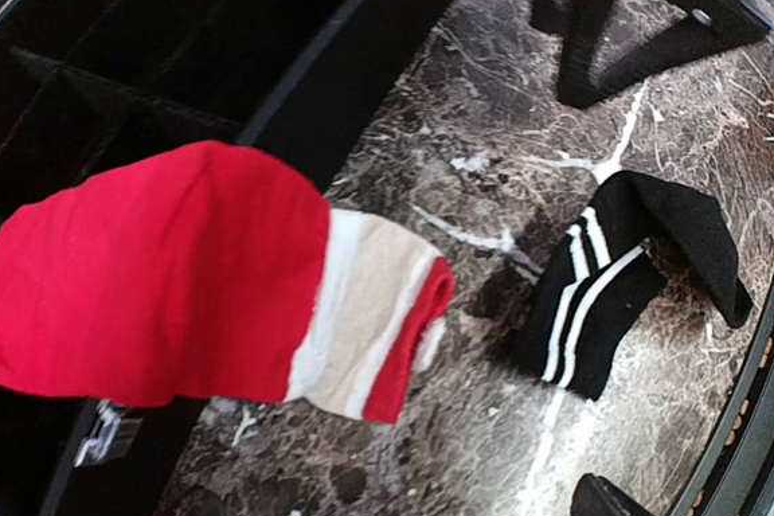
Query: Picture this frame reflected across its vertical center line. On which side of the red sock seen at (x=159, y=280), right or left, does the black sock seen at (x=616, y=280) land?
Result: left
Query: Of the black sock seen at (x=616, y=280) or the red sock seen at (x=159, y=280), which would a right-moving sweep hit last?
Result: the black sock
